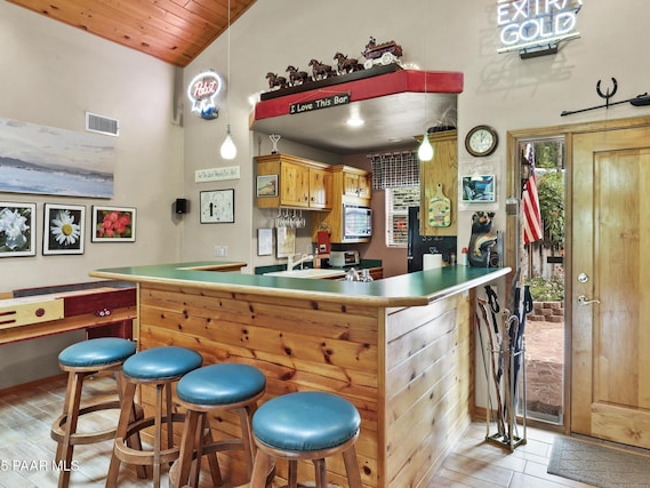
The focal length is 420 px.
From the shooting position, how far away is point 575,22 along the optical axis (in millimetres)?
2846

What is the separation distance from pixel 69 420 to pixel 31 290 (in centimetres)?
195

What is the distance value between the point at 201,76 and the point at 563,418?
4.79m

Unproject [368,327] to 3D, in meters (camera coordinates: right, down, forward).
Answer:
(0.20, 0.38, 1.92)

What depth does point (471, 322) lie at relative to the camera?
129 inches

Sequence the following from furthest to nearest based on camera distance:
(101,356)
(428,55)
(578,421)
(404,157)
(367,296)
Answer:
(404,157) → (428,55) → (578,421) → (101,356) → (367,296)

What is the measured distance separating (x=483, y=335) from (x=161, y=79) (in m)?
4.45

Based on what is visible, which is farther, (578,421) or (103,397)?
(103,397)

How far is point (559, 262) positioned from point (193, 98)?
4.14 m

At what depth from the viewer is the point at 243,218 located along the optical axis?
4.70 metres

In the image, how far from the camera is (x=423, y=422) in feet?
7.65

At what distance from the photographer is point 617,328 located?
2.88 m

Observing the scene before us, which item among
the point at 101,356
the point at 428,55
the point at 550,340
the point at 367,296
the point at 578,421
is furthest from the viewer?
the point at 550,340

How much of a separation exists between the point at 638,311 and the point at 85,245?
481cm

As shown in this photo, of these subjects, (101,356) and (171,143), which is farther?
(171,143)

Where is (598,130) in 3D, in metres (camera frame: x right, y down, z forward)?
(1.88, -0.78, 2.87)

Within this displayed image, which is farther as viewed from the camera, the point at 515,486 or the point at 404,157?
the point at 404,157

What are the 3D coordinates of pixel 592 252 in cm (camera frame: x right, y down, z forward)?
(189, 6, 294)

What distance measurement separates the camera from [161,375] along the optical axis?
2.06m

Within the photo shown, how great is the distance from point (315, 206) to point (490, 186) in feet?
8.08

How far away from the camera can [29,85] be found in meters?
3.87

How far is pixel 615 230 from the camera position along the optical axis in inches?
113

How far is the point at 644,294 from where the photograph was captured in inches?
110
